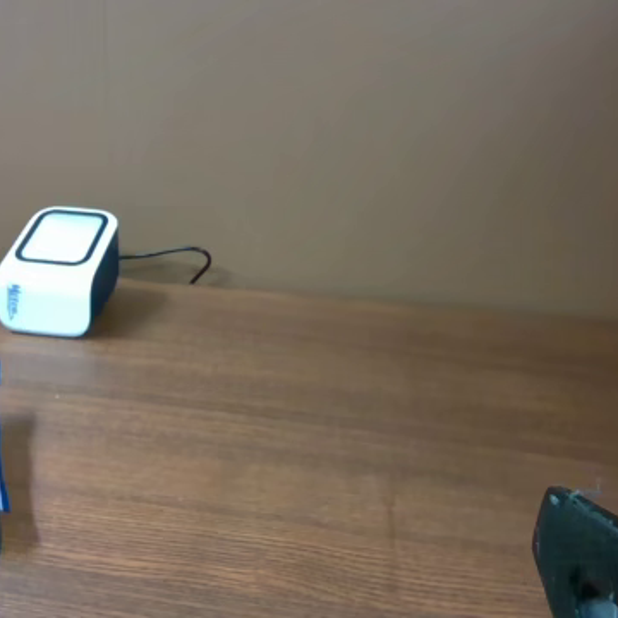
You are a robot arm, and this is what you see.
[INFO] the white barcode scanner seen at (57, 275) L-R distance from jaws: left by 189 mm
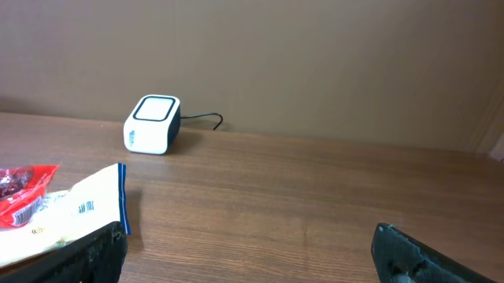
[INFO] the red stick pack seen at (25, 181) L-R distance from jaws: left by 279 mm
